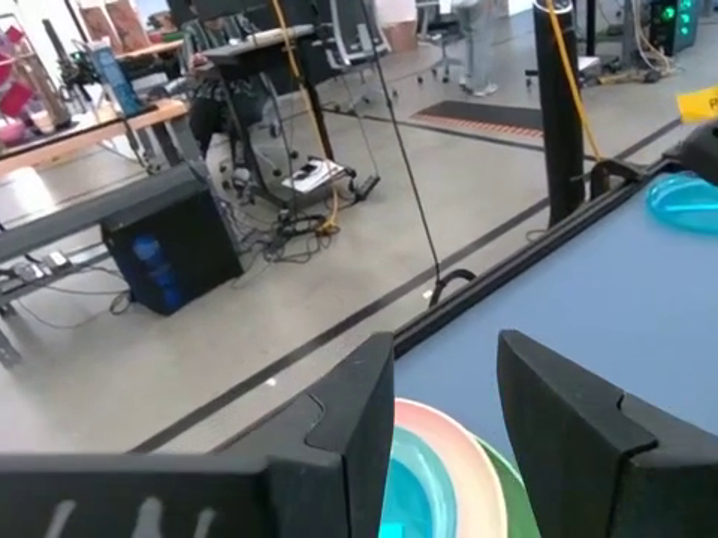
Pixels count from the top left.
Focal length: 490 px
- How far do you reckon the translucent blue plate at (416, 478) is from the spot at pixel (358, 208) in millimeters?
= 2635
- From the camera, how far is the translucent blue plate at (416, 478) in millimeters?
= 314
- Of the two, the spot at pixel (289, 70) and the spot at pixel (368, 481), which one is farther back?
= spot at pixel (289, 70)
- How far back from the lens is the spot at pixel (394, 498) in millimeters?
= 317
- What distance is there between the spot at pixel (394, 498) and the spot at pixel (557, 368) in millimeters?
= 272
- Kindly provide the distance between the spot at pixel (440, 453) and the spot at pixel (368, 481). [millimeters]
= 267
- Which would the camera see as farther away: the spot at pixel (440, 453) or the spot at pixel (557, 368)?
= spot at pixel (440, 453)
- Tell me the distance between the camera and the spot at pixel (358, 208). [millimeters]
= 2901
